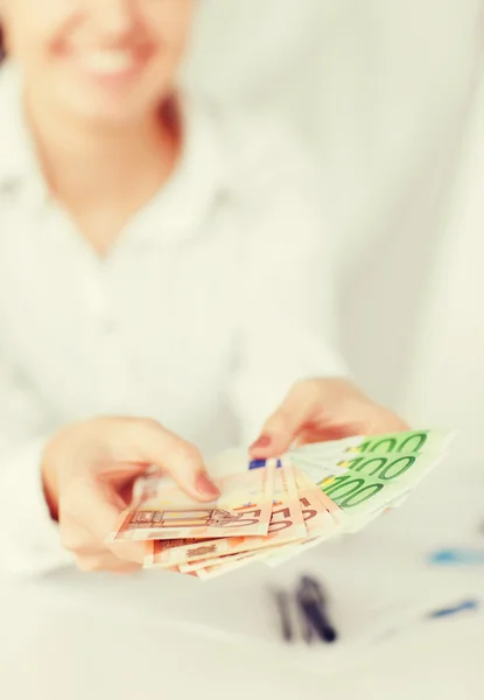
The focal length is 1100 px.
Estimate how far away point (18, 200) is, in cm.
107.4
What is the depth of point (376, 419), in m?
0.925
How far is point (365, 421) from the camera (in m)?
0.927
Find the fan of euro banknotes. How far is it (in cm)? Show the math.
Location: (278, 503)
Endpoints: (110, 538), (443, 454)
Span in pixels = √((443 − 110)² + (538 − 454)²) = 343 px
Actual span ≈ 25.0 cm
Distance = focal length × actual span / span in pixels = 1100 × 25.0 / 343 = 80.2 cm
